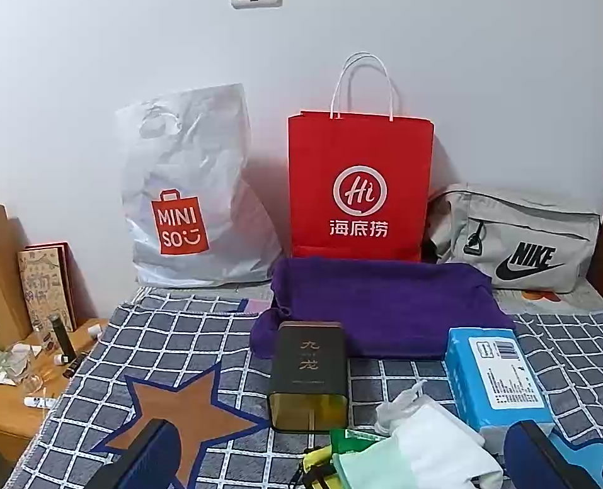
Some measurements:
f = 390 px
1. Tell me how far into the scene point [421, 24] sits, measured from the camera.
about 60.4 centimetres
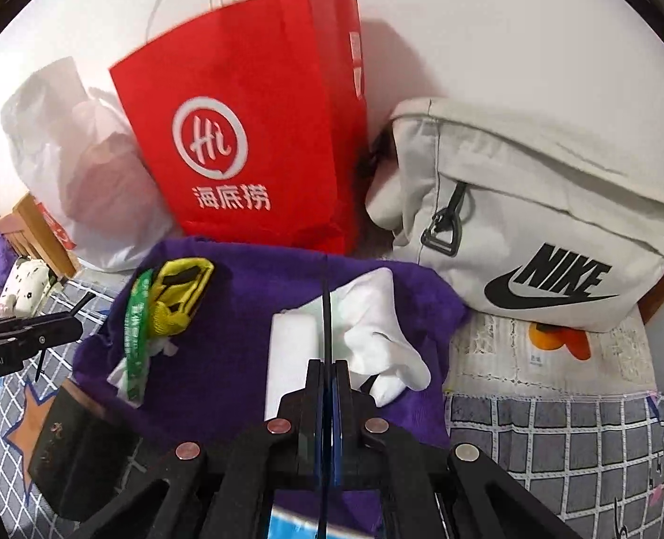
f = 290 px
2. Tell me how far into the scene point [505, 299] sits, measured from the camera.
about 22.1 centimetres
